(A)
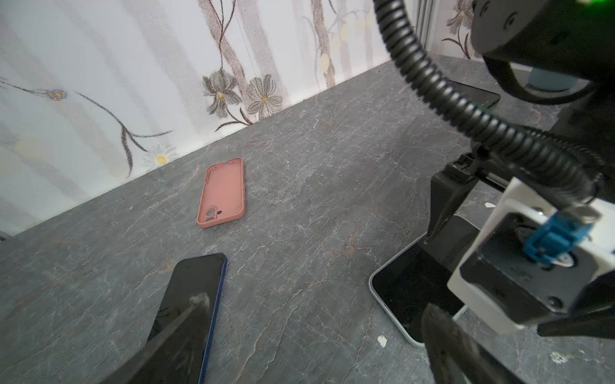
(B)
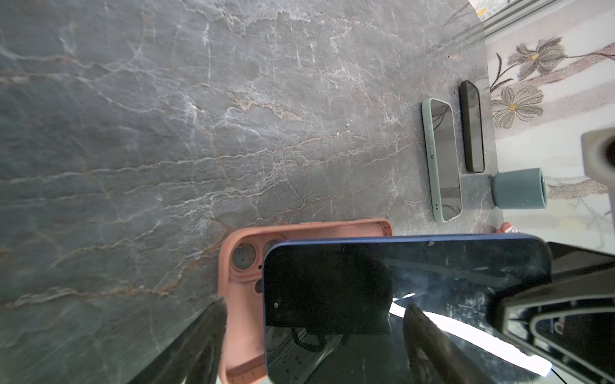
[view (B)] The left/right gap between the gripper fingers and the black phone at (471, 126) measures 0.273 m right.
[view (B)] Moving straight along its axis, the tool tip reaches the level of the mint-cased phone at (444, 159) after 0.205 m.
